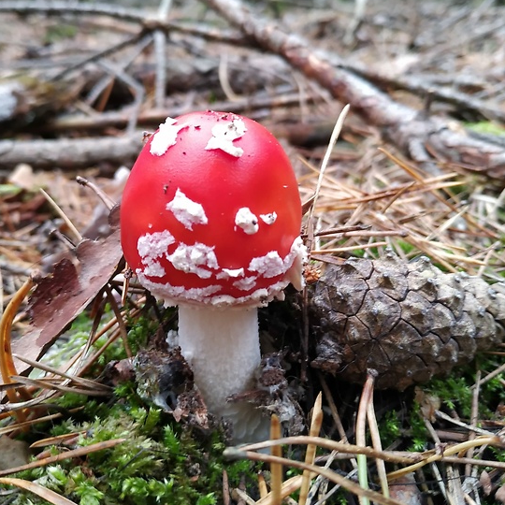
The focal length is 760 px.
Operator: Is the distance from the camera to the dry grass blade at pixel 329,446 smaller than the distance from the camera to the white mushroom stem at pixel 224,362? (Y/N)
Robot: Y
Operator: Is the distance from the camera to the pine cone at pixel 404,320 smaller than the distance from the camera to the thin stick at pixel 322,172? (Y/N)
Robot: Y
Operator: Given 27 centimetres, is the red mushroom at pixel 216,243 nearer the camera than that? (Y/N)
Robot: Y
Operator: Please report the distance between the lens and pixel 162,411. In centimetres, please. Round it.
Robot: 18 centimetres
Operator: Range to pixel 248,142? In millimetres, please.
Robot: 170 millimetres
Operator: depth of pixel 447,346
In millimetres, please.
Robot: 184 millimetres
